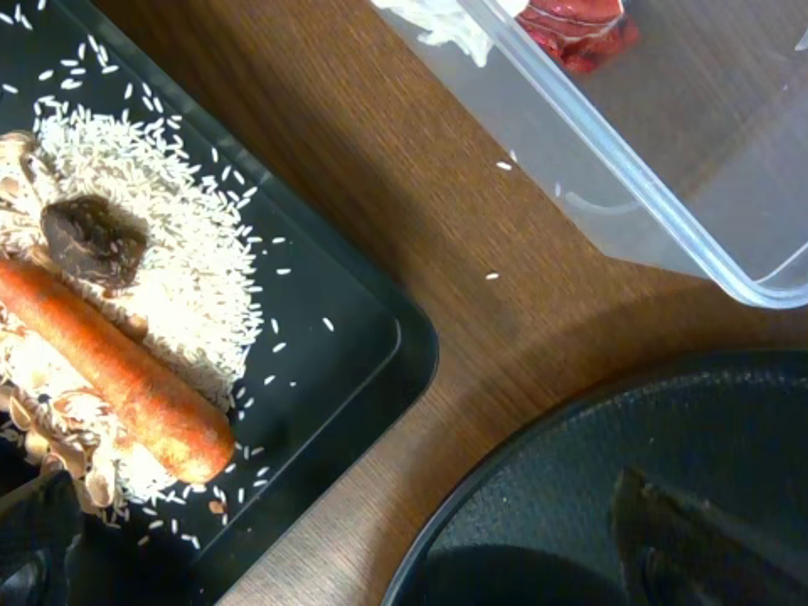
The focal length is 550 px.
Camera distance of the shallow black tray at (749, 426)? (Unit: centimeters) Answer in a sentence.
The depth of the shallow black tray at (749, 426) is 26 centimetres.
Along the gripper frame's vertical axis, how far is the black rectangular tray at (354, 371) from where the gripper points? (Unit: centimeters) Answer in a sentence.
In the gripper's frame, the vertical correction needed to align with the black rectangular tray at (354, 371) is 7 centimetres down.
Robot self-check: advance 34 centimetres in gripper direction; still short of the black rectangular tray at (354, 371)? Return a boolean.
false
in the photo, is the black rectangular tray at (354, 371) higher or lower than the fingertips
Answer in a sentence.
The black rectangular tray at (354, 371) is higher in the photo.
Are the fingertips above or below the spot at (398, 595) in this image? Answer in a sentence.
In the image, the fingertips are above the spot at (398, 595).
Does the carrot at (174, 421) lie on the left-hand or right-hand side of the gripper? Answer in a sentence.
Relative to my fingers, the carrot at (174, 421) is on my left.
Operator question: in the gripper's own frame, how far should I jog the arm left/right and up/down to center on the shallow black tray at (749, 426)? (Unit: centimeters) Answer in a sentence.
To center the shallow black tray at (749, 426) on the tool axis, the gripper moves 19 centimetres to the right and 10 centimetres down.
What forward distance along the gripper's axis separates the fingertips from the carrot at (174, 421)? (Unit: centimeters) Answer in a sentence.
Looking down the gripper's axis, the fingertips are behind the carrot at (174, 421) by 11 centimetres.
